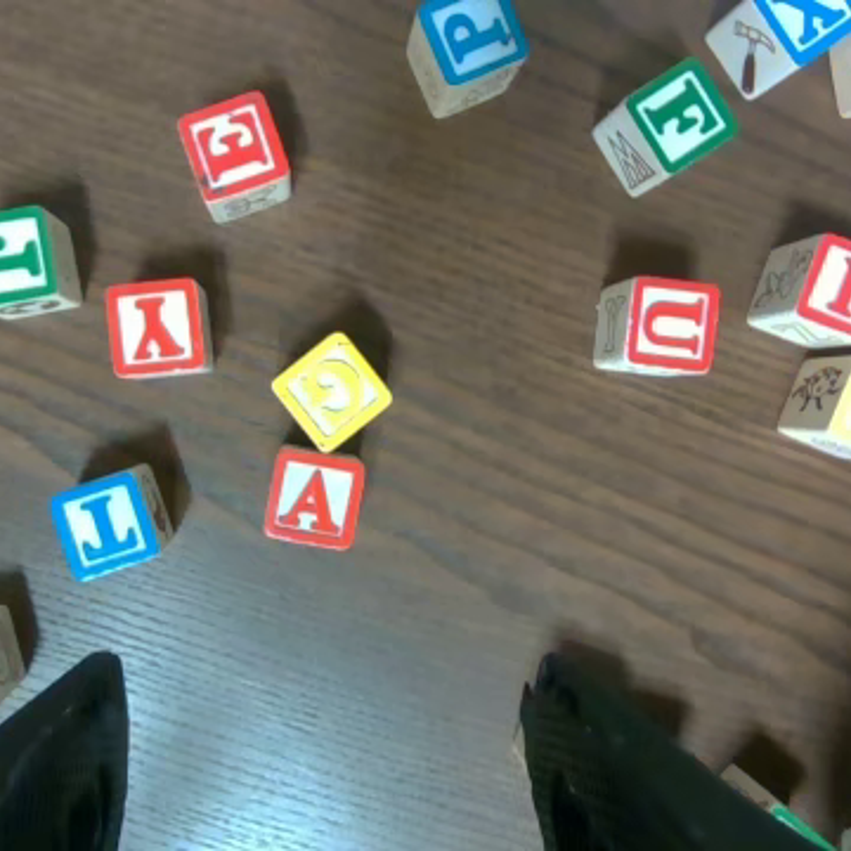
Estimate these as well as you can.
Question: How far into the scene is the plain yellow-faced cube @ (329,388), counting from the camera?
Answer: Around 0.256 metres.

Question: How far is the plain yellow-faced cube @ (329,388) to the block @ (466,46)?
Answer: Around 0.122 metres.

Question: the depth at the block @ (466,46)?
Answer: Around 0.252 metres.

